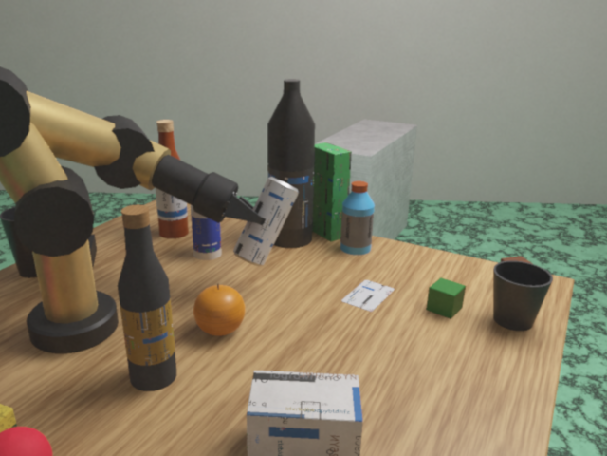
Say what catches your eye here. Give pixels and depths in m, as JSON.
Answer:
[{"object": "cup", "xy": [519, 298], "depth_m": 0.780}, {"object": "bottle", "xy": [293, 162], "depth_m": 0.978}, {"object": "card", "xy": [368, 295], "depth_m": 0.888}, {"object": "can", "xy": [274, 217], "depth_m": 0.819}]

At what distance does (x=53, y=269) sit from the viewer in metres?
0.697

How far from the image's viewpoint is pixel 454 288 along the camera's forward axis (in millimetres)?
836

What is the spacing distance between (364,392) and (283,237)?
1.393 ft

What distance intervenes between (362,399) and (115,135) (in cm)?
50.4

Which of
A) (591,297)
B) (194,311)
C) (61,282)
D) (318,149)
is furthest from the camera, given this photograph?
(591,297)

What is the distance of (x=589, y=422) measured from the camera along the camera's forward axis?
160.5cm

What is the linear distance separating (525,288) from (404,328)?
176mm

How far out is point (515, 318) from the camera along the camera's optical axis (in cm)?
79.8

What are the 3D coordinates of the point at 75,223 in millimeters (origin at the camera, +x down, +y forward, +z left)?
(-6, 669, 290)

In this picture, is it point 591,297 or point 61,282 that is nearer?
point 61,282

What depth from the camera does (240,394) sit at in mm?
662

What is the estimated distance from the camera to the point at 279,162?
3.223ft

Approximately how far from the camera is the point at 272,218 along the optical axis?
2.685 ft

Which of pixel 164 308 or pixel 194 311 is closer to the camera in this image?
pixel 164 308

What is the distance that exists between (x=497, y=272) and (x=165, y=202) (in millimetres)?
611

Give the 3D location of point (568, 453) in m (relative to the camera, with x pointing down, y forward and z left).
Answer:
(0.604, 1.493, -0.709)

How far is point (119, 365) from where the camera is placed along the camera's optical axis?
706mm
